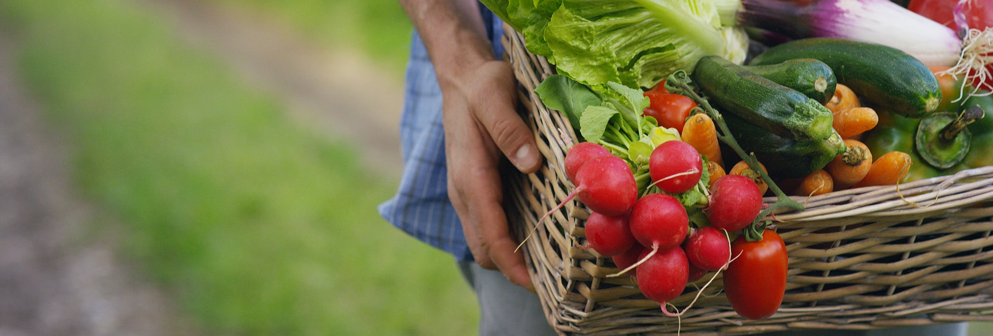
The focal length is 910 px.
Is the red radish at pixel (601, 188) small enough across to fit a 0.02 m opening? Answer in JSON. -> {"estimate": false}
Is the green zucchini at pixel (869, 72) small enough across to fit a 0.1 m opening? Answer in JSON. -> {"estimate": true}
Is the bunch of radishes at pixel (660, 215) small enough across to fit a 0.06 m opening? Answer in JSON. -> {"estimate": false}
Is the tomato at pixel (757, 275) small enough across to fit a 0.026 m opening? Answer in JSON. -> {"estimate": false}
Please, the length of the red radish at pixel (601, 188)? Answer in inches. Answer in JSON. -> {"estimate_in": 3.5}
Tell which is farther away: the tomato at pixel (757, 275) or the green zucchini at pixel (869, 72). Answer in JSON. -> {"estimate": "green zucchini"}
